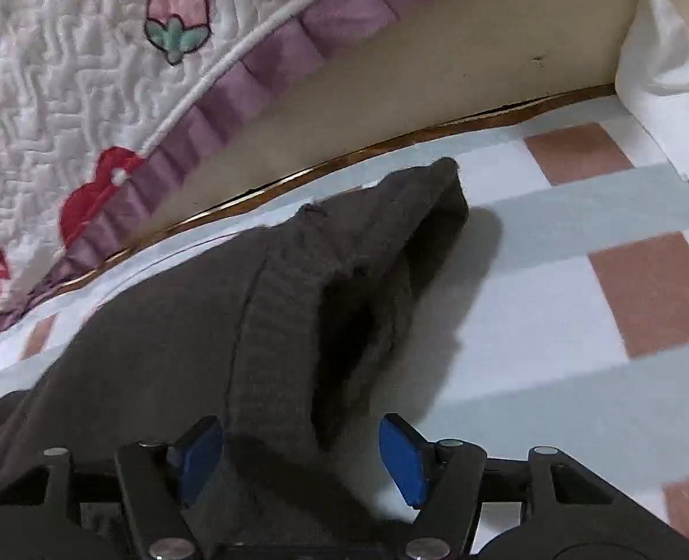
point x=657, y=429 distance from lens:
15.6 cm
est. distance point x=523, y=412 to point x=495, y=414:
1.4 cm
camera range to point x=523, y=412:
19.2 cm
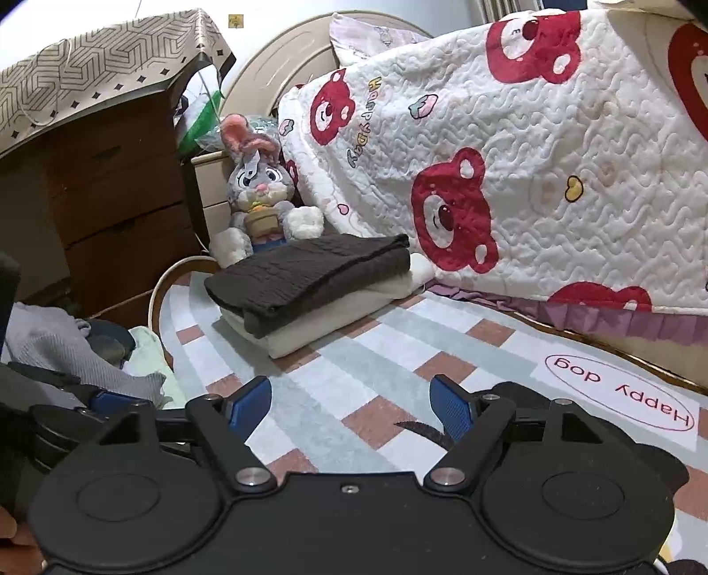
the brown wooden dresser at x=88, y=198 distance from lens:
54.9 cm
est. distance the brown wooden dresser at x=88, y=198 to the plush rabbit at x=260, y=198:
46.0 cm
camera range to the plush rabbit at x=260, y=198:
84.5 cm
